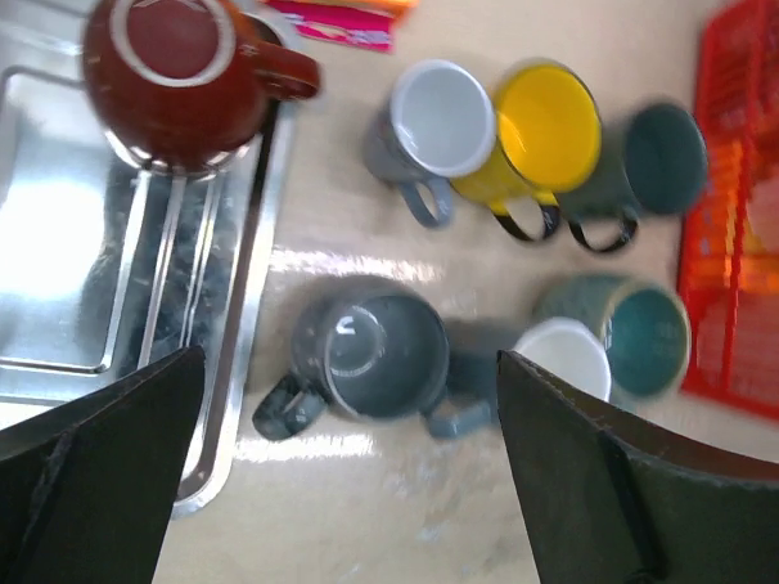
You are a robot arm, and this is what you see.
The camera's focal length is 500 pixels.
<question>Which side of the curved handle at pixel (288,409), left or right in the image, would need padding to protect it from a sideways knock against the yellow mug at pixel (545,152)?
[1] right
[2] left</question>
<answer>1</answer>
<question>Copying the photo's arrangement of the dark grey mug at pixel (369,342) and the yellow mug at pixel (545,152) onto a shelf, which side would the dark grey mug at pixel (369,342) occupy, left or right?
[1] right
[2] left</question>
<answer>2</answer>
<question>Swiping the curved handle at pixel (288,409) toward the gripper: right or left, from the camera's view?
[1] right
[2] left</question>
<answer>1</answer>
